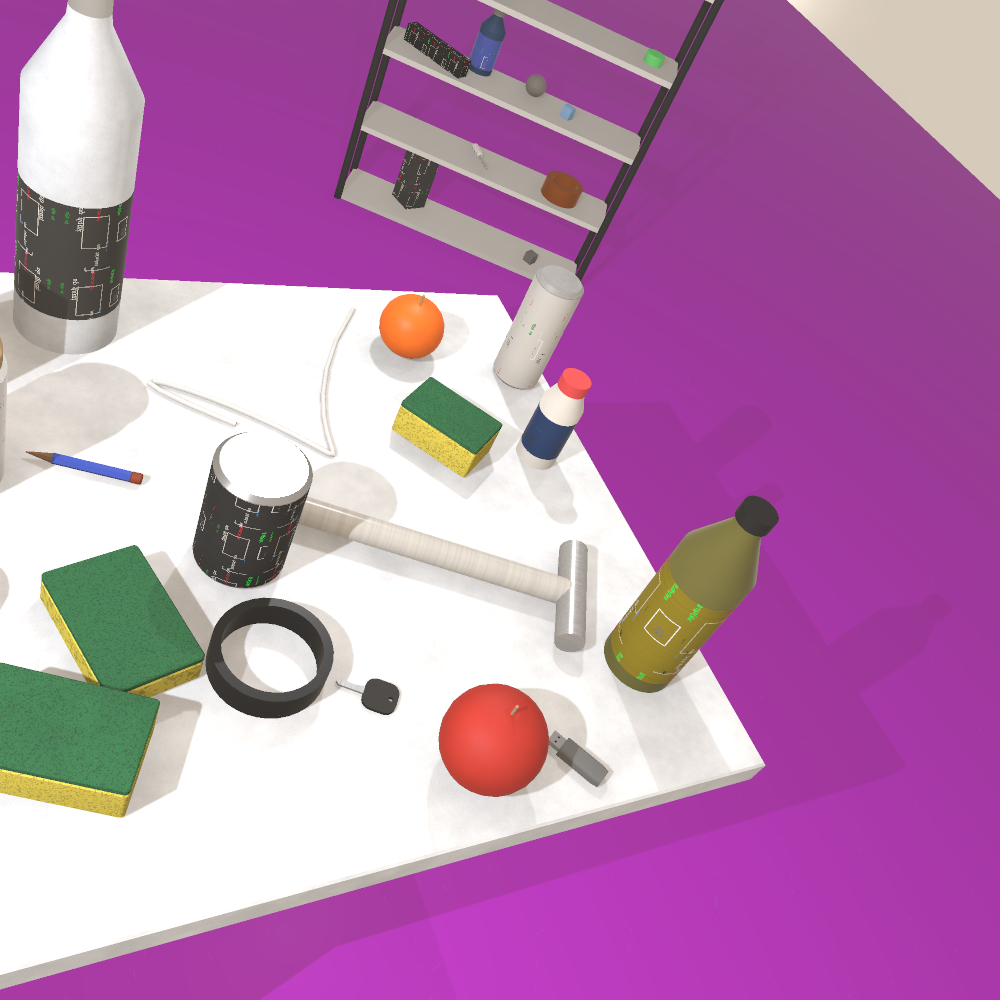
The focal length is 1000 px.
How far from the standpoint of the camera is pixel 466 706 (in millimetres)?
722

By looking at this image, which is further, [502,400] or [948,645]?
[948,645]

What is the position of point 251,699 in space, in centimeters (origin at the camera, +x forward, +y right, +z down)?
(71.2, -17.7, 14.2)

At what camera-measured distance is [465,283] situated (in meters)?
2.848

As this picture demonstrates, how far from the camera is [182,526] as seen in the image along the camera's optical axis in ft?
2.677

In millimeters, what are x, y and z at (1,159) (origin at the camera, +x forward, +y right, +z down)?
(2474, -1232, -841)

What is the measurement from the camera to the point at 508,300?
2.870 meters

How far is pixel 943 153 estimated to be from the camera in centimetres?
528.2

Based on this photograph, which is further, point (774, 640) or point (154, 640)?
point (774, 640)

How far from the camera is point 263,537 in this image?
2.461ft

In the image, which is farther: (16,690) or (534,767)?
(534,767)

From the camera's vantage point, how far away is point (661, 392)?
111.79 inches

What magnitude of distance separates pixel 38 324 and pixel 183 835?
0.473 metres

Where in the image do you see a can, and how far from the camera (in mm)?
(538, 326), 1034 mm

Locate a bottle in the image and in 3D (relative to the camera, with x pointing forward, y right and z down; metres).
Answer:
[689, 598], at (0.790, 0.150, 0.078)

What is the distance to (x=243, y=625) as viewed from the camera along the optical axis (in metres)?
0.773

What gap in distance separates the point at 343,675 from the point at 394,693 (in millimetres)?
42

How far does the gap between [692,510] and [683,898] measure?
102.5 centimetres

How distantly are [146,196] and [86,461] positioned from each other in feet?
6.592
